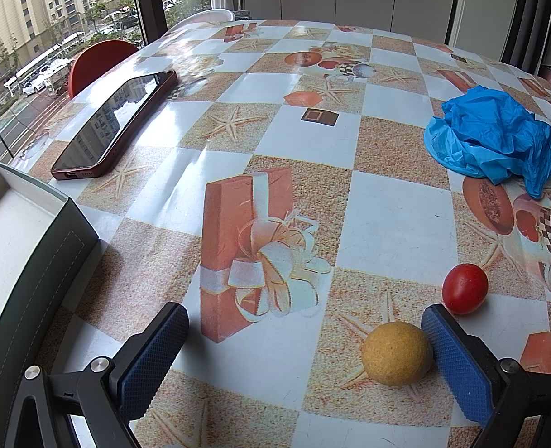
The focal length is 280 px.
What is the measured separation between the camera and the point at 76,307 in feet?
0.40

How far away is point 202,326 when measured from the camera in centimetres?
11.4

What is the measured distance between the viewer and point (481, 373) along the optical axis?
5.3 cm

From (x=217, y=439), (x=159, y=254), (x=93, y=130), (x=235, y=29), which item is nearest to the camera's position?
(x=217, y=439)

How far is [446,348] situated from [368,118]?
17.4 centimetres

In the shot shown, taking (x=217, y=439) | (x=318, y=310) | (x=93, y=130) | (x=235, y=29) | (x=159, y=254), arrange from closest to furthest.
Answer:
(x=217, y=439), (x=318, y=310), (x=159, y=254), (x=93, y=130), (x=235, y=29)

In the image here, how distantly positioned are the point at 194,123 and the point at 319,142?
10.3 centimetres

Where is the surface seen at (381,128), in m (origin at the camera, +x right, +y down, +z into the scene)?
(0.078, -0.071, 0.187)

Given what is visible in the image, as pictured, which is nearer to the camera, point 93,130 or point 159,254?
point 159,254

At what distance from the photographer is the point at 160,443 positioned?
82 millimetres

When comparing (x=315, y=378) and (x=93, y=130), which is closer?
(x=315, y=378)

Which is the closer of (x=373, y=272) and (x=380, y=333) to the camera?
(x=380, y=333)

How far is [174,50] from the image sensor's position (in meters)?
0.34

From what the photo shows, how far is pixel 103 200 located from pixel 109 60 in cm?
84.1

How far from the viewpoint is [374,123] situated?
0.629ft

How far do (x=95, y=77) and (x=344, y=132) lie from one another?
87.7 cm

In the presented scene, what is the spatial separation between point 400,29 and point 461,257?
57.41 inches

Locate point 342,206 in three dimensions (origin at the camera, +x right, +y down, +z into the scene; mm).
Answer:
(36, -9, 146)

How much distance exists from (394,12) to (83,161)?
1.46 meters

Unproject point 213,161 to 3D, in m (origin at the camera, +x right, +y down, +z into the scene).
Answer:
(-0.041, -0.040, 0.177)

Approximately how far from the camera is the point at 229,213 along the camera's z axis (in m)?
0.15

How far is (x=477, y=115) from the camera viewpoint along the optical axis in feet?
0.50

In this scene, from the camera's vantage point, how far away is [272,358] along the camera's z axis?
104mm
